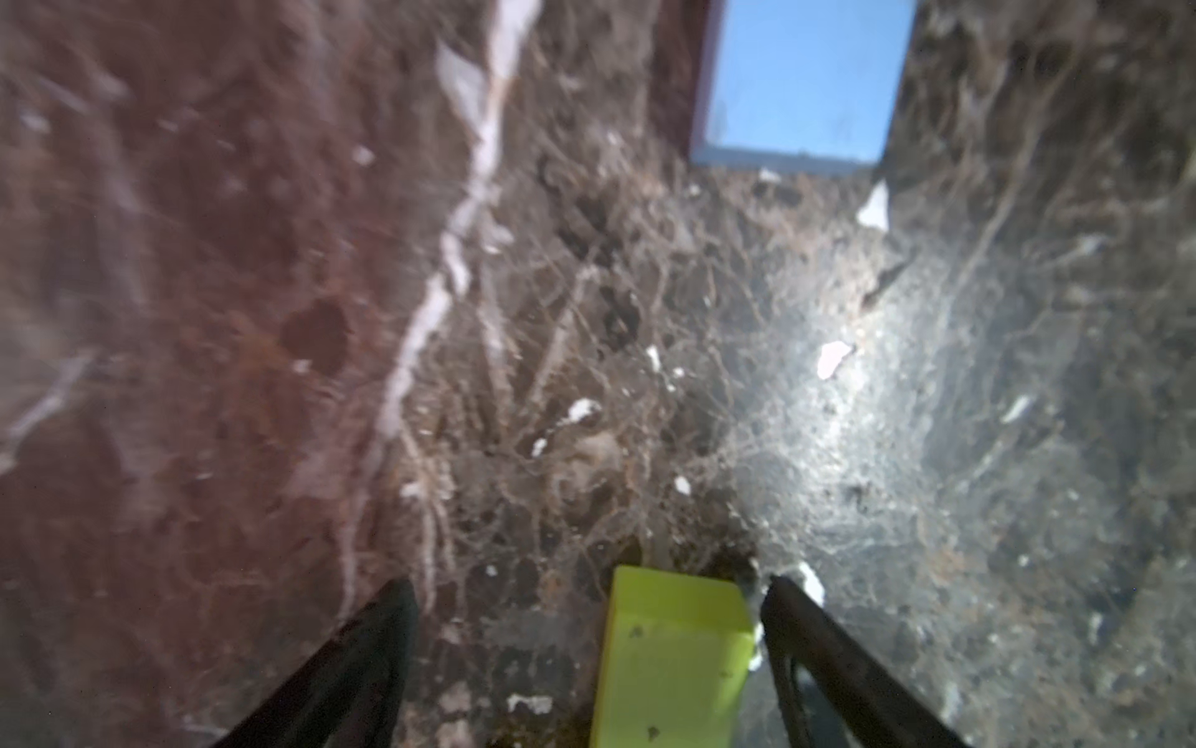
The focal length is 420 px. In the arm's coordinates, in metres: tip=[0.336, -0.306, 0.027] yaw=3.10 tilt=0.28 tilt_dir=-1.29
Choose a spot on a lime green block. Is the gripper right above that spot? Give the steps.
Lime green block: pixel (679, 647)
Where the gripper would land: (591, 574)
Error right in the image: about 0.019 m
Error up in the image: about -0.003 m
Image right, in the arm's axes = (cos(yaw), sin(yaw)) = (cos(3.10), sin(3.10)) = (-0.999, 0.042)
Image up, in the arm's axes = (-sin(yaw), cos(yaw)) = (-0.042, -0.999)
Move = error right * image right + error up * image up = 0.019 * (-0.999, 0.042) + (-0.003) * (-0.042, -0.999) = (-0.019, 0.004) m
New position = tip + move = (0.336, -0.306) + (-0.019, 0.004) = (0.317, -0.302) m
Length of the move = sqrt((-0.019)^2 + 0.004^2) = 0.019 m
Lined up (within 0.02 m)? 0.019 < 0.02, so yes
